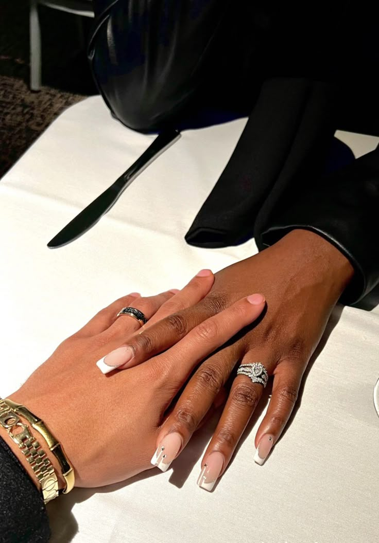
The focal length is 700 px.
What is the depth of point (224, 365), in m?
0.54
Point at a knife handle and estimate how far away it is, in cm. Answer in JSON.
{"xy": [146, 158], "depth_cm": 71.3}
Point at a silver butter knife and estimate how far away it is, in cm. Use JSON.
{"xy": [113, 192], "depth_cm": 68.1}
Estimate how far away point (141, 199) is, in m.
0.69
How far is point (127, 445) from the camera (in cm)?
49.9
